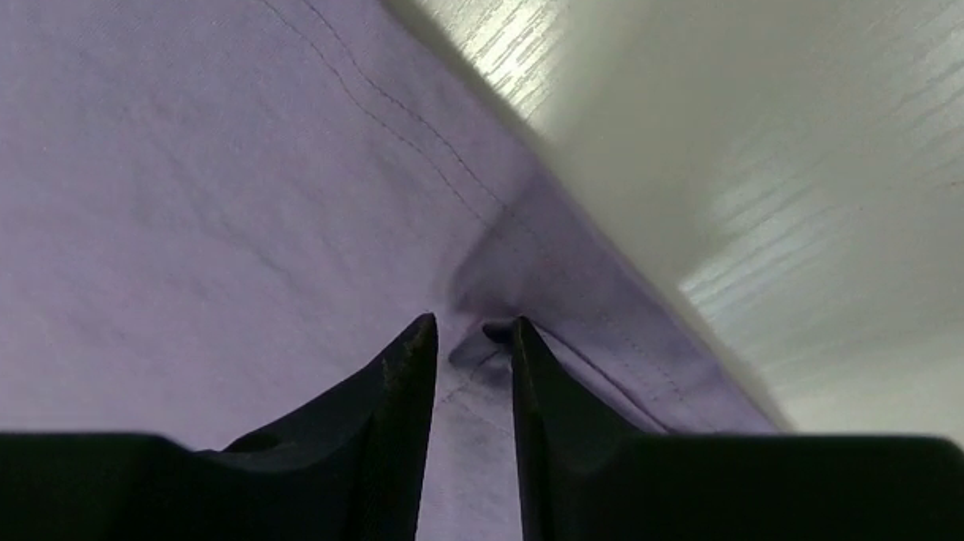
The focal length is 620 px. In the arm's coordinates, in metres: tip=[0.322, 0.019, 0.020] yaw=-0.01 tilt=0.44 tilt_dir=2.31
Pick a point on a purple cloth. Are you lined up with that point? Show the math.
Purple cloth: pixel (235, 176)
Where the gripper would land: (481, 314)
Gap right in the picture ≈ -0.064 m
Gap up in the picture ≈ 0.029 m
Picture right, in the arm's axes = (cos(yaw), sin(yaw)) = (cos(-0.01), sin(-0.01)) = (1.000, -0.010)
Picture up, in the arm's axes = (-sin(yaw), cos(yaw)) = (0.010, 1.000)
Move = gap right × picture right + gap up × picture up = -0.064 × (1.000, -0.010) + 0.029 × (0.010, 1.000) = (-0.064, 0.030) m
Goal = tip + move = (0.322, 0.019) + (-0.064, 0.030) = (0.258, 0.049) m
Distance to move = √((-0.064)² + 0.030²) = 0.071 m
Lined up (within 0.02 m)? 0.071 ≥ 0.02, so no
